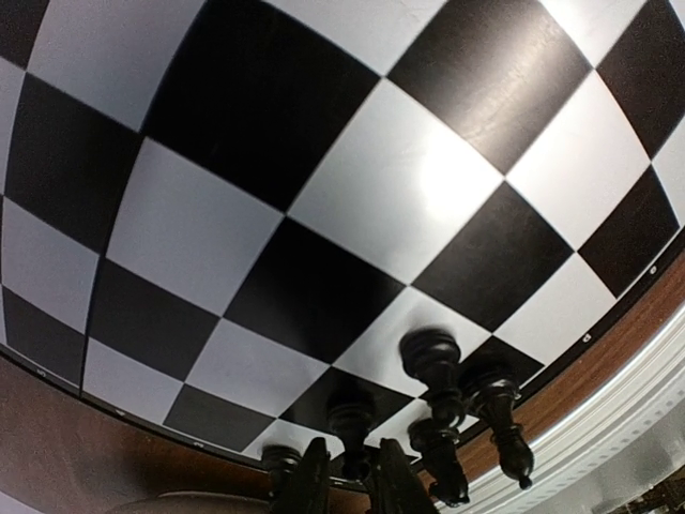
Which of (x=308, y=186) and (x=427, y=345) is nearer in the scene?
(x=308, y=186)

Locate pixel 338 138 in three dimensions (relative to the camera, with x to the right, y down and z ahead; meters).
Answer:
(-0.002, -0.023, 0.061)

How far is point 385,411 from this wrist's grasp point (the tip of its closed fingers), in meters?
0.019

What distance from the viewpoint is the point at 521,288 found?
3.30 inches

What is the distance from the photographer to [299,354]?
0.090 metres

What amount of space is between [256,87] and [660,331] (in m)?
0.197

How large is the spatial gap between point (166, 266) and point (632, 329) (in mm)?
178

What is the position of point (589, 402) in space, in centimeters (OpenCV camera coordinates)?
(12.7, 7.2, 15.5)

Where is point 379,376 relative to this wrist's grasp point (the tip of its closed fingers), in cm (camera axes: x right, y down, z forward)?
(0.7, -2.3, 0.4)

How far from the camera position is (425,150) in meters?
0.063

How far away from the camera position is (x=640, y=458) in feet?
0.796

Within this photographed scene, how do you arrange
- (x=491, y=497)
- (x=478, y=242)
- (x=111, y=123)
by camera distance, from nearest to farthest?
(x=111, y=123) < (x=478, y=242) < (x=491, y=497)

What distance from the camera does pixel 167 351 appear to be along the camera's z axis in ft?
0.286

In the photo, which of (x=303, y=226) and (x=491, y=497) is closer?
(x=303, y=226)

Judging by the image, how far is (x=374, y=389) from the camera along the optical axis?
0.101 m

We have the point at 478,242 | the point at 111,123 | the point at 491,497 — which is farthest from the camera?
the point at 491,497

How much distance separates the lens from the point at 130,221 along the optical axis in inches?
2.58

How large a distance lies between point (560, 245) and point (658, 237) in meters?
0.040

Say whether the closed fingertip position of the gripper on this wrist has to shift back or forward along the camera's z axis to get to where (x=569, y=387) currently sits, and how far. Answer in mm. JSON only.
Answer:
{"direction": "forward", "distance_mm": 51}

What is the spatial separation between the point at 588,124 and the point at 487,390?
0.076 metres

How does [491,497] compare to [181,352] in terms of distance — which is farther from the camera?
[491,497]

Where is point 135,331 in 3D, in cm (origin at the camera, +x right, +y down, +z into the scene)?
(-5.7, 1.7, 8.2)

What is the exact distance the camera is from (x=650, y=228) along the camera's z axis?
7.7 cm

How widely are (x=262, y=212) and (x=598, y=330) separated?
0.352ft

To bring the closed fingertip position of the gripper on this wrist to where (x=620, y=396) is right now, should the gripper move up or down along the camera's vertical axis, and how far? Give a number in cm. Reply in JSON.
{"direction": "down", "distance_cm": 2.1}

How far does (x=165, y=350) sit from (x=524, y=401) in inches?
4.68

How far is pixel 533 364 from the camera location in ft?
0.336
